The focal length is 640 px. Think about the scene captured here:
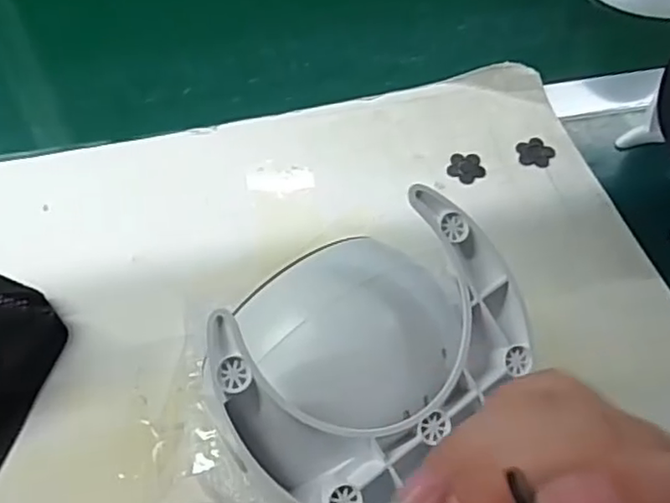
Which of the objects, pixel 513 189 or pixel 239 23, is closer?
pixel 513 189

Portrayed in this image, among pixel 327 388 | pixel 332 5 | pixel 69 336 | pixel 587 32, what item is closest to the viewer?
pixel 327 388

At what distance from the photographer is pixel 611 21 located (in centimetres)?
59.6

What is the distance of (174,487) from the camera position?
12.69 inches

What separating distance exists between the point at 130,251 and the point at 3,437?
0.131 metres

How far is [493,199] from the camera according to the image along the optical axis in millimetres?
436

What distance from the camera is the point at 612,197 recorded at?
1.419 feet

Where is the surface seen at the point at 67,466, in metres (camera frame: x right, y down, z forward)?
(-0.138, 0.111, 0.330)

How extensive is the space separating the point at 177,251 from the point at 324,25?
727mm

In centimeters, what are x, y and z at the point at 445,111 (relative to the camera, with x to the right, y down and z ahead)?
(8.2, -10.4, 48.0)

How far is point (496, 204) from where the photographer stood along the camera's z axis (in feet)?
1.422

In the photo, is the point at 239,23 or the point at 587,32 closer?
the point at 587,32

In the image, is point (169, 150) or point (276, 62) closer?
point (169, 150)

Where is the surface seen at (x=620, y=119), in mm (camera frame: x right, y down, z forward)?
(214, -99, 481)

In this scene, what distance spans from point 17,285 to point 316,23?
779mm

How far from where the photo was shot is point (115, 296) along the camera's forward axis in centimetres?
38.9

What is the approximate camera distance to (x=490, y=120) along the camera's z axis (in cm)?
47.4

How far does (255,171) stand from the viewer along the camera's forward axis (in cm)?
45.2

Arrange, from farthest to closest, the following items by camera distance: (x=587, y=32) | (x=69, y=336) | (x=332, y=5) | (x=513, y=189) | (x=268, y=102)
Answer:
(x=332, y=5), (x=587, y=32), (x=268, y=102), (x=513, y=189), (x=69, y=336)

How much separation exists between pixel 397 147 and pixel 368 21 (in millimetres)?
622

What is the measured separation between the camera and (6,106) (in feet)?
2.956

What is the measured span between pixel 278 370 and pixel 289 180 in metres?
0.228

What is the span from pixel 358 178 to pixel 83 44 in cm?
64.5
